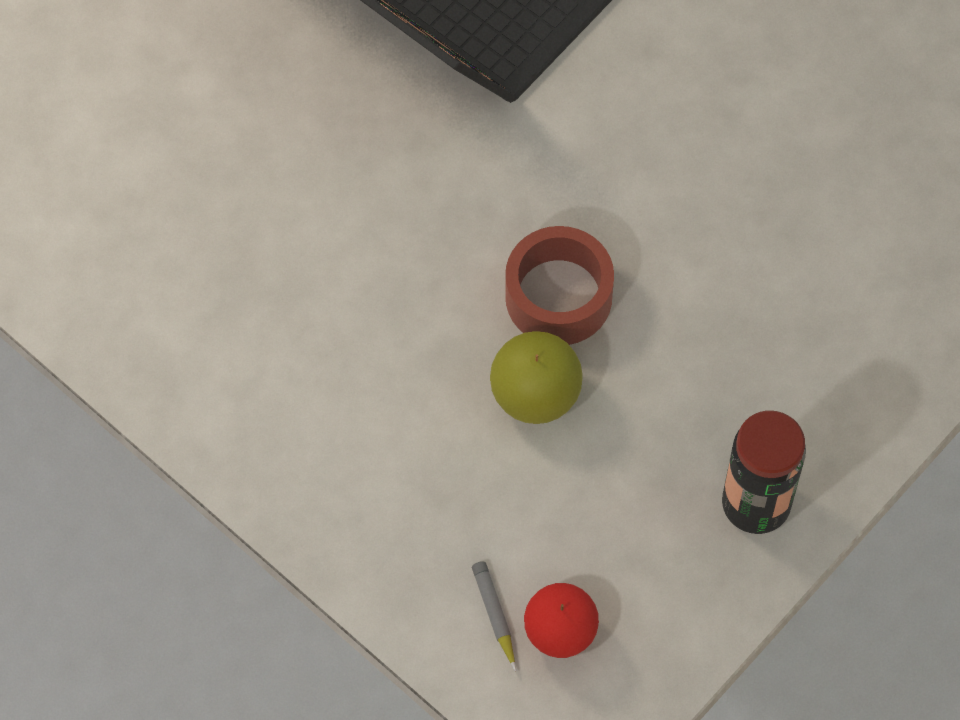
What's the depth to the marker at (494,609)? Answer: Its depth is about 2.33 m.
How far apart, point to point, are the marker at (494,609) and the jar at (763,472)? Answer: Roughly 0.27 m.
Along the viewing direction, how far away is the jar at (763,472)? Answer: Estimated at 2.24 m.
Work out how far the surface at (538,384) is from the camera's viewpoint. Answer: About 2.35 m from the camera.
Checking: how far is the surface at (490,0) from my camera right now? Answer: Estimated at 2.59 m.
